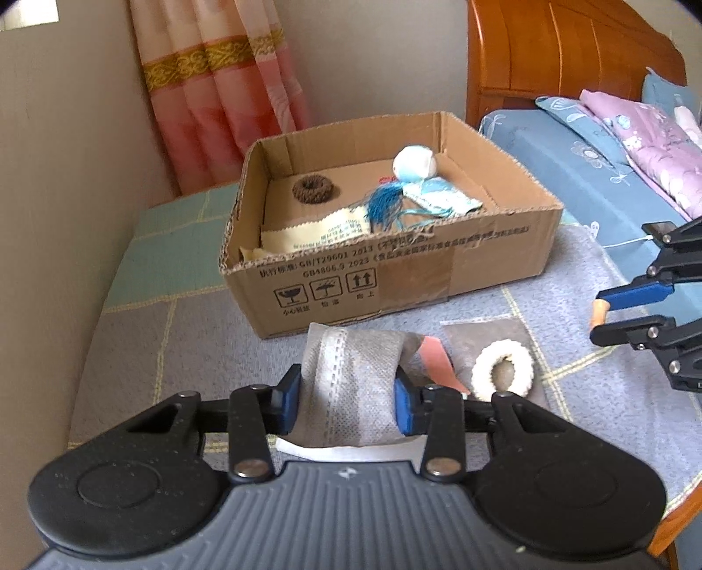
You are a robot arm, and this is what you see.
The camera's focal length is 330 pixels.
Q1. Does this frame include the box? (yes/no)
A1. yes

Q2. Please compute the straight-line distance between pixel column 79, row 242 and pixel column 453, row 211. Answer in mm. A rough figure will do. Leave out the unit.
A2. 407

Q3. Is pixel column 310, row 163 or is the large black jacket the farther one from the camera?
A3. no large black jacket in view

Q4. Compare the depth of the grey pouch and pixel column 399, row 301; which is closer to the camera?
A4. grey pouch

